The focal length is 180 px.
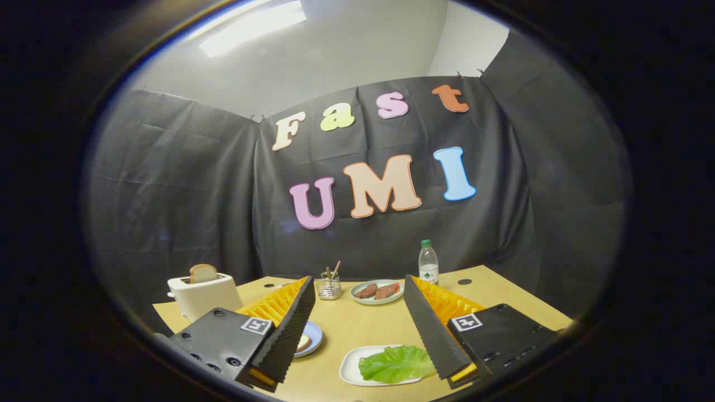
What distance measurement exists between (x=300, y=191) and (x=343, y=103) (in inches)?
30.98

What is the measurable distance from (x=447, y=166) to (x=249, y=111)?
176.9cm

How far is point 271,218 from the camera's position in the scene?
115.7cm

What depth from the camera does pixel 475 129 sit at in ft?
2.802

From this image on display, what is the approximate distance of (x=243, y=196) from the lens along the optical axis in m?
1.114

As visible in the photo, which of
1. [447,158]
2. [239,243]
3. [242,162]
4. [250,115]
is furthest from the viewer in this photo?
[250,115]

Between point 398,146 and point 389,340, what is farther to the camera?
point 398,146

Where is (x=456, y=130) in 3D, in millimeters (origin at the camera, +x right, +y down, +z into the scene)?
(554, -523, 893)

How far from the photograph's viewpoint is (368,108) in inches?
41.48

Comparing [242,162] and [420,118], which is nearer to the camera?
[420,118]

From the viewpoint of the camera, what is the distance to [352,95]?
1.094 metres

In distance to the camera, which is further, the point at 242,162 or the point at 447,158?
the point at 242,162

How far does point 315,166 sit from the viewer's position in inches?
43.90

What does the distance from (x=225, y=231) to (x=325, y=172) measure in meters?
0.800

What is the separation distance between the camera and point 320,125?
1138 millimetres

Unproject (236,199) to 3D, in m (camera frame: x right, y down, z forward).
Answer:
(-0.880, -0.067, 1.057)

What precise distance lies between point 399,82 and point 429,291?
1.436 m

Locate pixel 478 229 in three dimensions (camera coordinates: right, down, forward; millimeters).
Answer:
(585, 123, 789)

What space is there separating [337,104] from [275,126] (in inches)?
22.17

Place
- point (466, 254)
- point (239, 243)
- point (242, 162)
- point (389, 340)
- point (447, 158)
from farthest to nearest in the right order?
point (242, 162), point (239, 243), point (447, 158), point (466, 254), point (389, 340)

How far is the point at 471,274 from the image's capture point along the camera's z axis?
0.654m

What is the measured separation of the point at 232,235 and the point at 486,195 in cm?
154.1

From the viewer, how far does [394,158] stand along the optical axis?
98.2 cm
